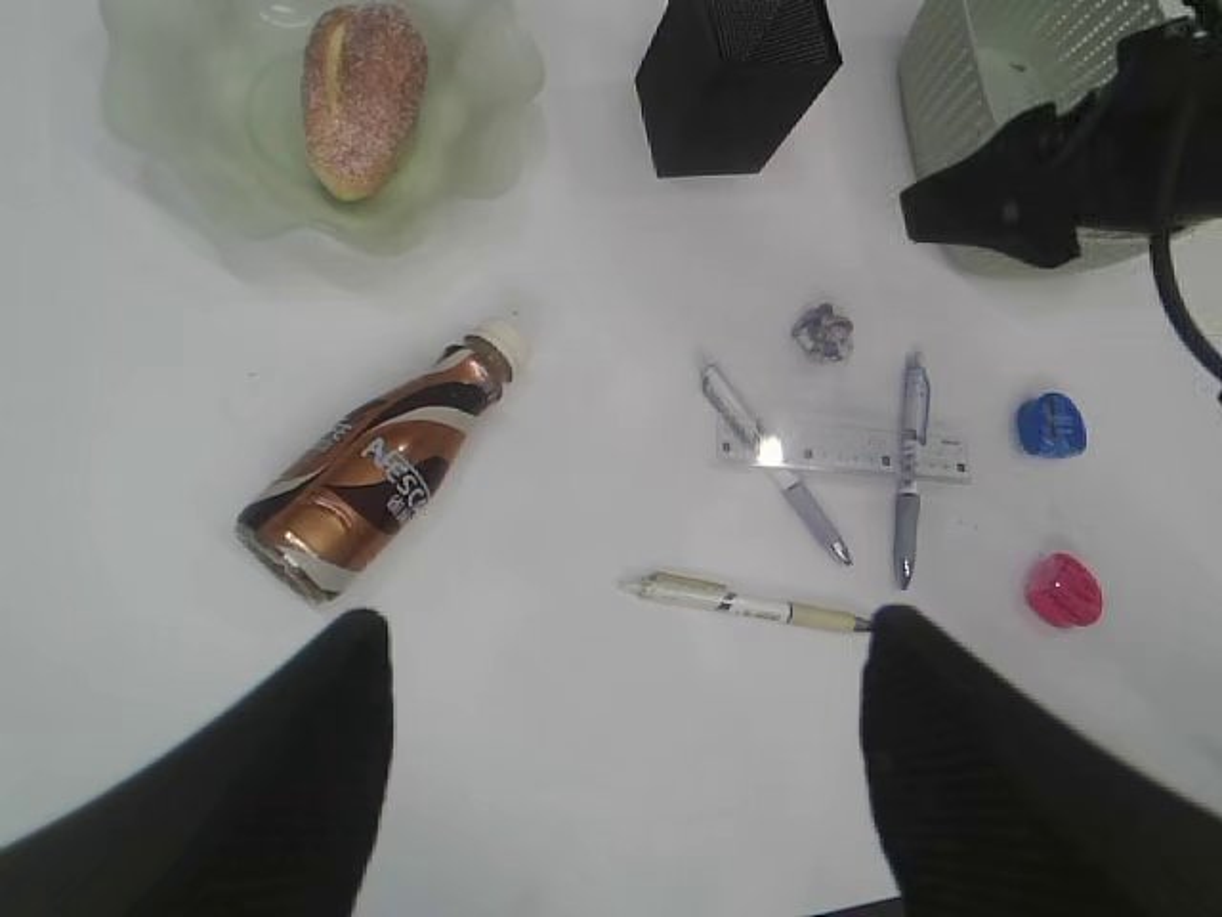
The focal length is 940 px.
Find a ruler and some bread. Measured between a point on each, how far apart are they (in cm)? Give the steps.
Ruler: pixel (804, 447), depth ≈ 54.7 cm
Bread: pixel (367, 56), depth ≈ 47.6 cm
Offset across the image ≈ 30.8 cm
Depth offset = 54.7 - 47.6 = 7.1 cm
Total distance = √(offset across the image² + depth offset²) = √(30.8² + 7.1²) = 31.6 cm
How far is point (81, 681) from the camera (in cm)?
42.3
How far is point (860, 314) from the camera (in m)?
0.59
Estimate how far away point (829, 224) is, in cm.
60.3
